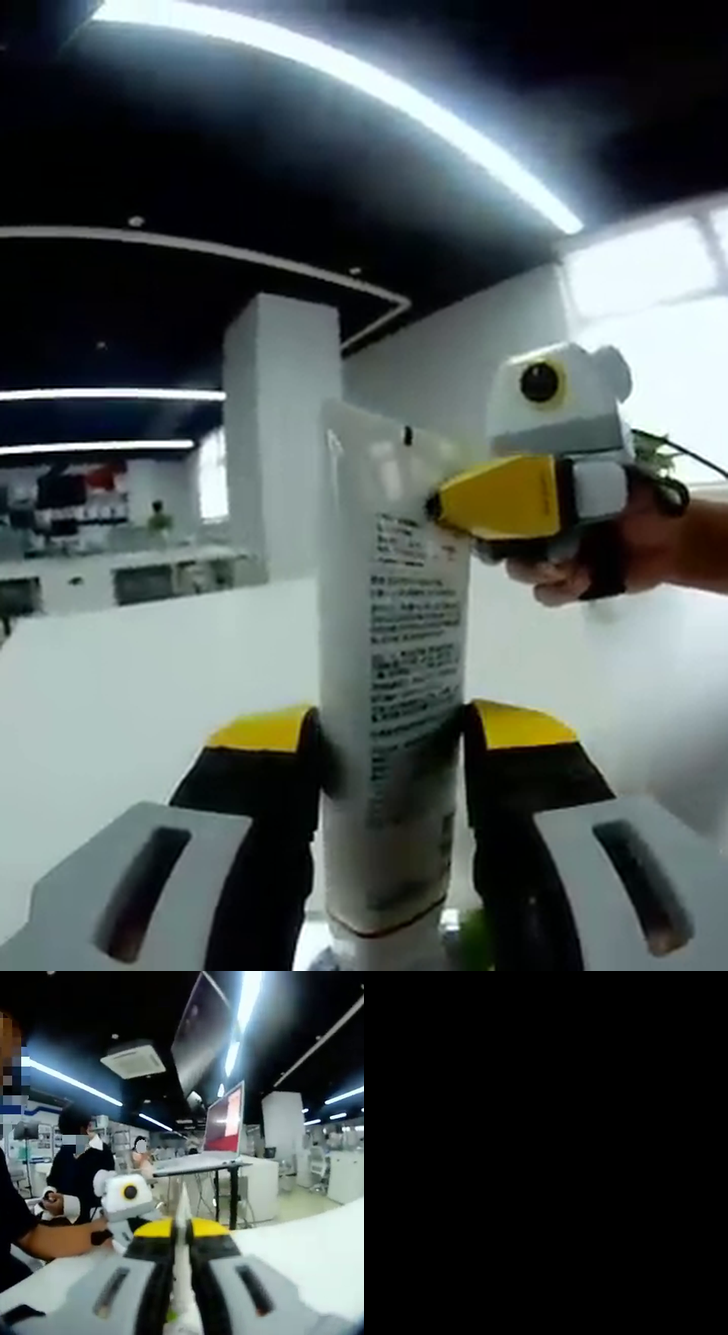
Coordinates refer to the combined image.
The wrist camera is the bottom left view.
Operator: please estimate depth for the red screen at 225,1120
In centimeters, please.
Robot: The depth is 56.8 cm.
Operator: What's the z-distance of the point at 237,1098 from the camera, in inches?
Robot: Somewhere near 18.8 in.
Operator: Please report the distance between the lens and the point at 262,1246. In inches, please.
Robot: I'd say 10.9 in.
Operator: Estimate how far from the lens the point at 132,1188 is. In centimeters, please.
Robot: It's about 22.3 cm away.
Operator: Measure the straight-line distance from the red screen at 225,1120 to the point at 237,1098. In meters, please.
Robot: Around 0.108 m.
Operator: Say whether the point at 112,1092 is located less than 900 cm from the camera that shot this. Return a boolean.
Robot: true
